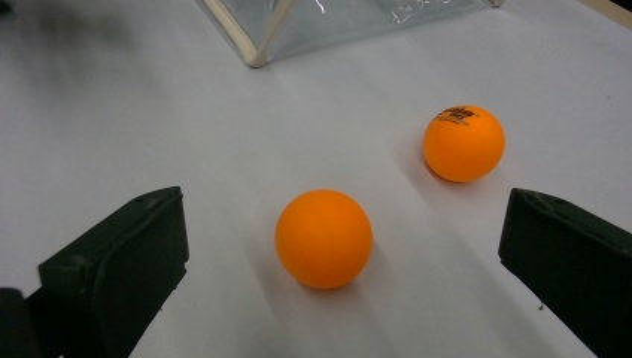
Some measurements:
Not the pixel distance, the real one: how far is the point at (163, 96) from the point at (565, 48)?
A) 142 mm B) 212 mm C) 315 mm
C
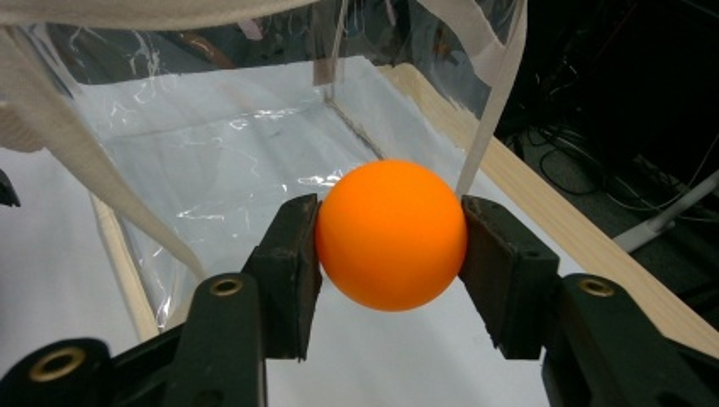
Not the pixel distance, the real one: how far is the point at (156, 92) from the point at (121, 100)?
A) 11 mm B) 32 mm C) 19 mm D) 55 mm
B
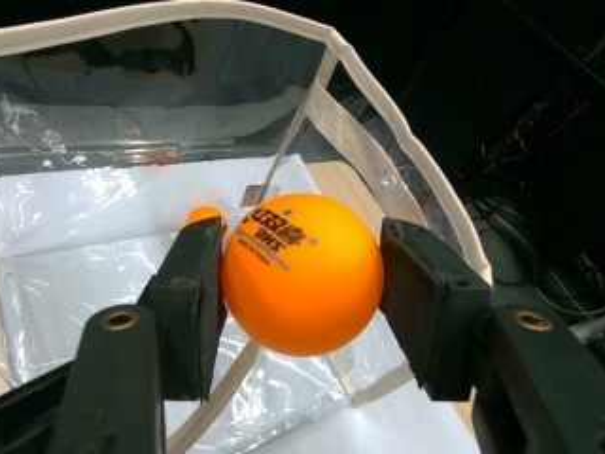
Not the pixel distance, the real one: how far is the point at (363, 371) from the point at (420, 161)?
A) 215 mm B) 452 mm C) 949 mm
A
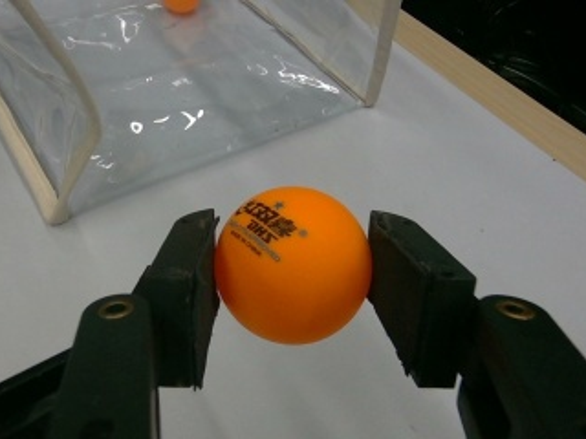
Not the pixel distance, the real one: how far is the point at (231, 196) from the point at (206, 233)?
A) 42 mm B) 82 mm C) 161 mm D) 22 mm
C
